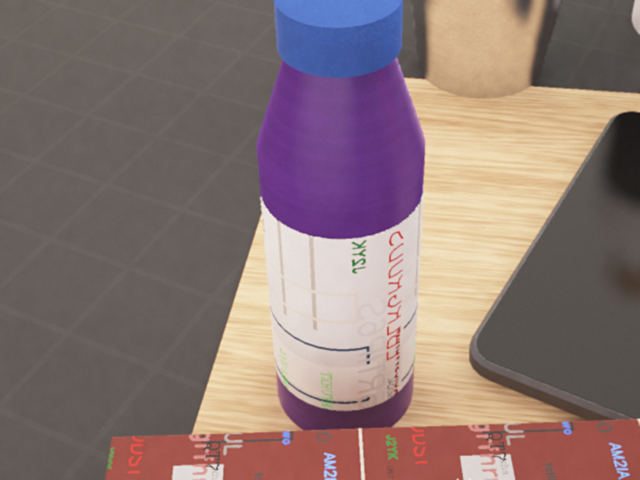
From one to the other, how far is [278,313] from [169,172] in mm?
145

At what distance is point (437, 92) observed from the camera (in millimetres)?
453

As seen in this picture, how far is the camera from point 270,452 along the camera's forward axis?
0.258m

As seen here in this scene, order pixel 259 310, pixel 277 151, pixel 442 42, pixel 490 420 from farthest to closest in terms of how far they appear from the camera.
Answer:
pixel 442 42, pixel 259 310, pixel 490 420, pixel 277 151

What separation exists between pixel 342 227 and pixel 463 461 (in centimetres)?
6.5

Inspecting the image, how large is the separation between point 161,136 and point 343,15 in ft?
0.722

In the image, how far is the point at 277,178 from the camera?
0.255 meters

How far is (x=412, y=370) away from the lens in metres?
0.314

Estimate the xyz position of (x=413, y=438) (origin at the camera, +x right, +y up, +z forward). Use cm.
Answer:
(2.4, -5.0, 26.0)

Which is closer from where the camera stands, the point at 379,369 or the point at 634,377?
the point at 379,369

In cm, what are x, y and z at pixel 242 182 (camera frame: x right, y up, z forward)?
(-3.1, 2.3, 41.2)

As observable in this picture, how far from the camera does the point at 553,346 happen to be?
0.330 metres

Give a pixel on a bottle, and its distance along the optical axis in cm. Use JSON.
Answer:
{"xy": [342, 214], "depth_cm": 25.3}

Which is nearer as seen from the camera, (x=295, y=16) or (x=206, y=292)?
(x=295, y=16)

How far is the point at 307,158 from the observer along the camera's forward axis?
0.247 metres

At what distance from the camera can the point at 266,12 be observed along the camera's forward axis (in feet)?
1.682

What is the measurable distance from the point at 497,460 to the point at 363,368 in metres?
0.053

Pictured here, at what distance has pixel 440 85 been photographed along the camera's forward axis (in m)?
0.453
